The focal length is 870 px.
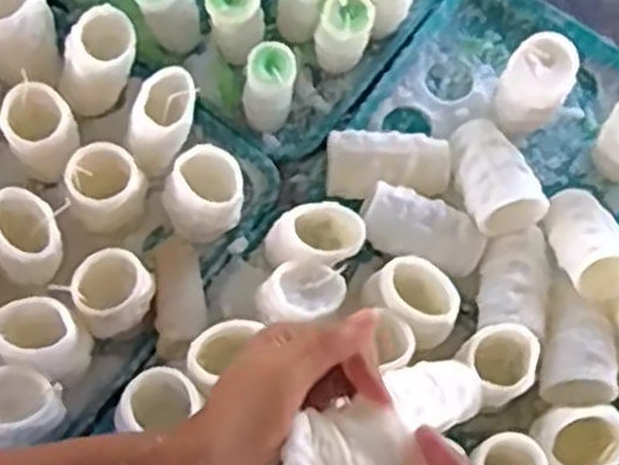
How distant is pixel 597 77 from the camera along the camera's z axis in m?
0.964

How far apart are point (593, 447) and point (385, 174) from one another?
31.7 cm

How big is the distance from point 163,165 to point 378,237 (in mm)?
221

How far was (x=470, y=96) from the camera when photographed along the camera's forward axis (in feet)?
3.076

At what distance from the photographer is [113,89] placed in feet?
2.822

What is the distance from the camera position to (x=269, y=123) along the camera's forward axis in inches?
35.54

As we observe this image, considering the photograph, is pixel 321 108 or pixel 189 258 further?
pixel 321 108

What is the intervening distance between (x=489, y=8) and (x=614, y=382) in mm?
426

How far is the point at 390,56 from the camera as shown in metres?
0.942

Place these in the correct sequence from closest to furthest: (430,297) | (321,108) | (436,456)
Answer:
(436,456)
(430,297)
(321,108)

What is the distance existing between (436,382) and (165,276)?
0.882 feet

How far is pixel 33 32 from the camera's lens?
843 mm

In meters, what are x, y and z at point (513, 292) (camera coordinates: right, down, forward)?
(0.186, 0.056, 0.812)

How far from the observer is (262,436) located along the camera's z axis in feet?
1.386

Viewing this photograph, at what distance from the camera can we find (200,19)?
924 millimetres

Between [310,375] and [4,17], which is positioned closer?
[310,375]

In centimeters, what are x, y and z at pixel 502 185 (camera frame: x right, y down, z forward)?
(18.1, -4.4, 84.0)

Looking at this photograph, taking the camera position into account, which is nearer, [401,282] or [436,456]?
[436,456]

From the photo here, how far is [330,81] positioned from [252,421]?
0.576m

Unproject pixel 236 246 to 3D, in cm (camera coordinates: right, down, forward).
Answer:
(-7.2, 1.4, 85.9)

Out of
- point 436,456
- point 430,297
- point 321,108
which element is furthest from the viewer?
point 321,108

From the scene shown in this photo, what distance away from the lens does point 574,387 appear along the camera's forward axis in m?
0.799

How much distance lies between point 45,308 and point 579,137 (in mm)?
576
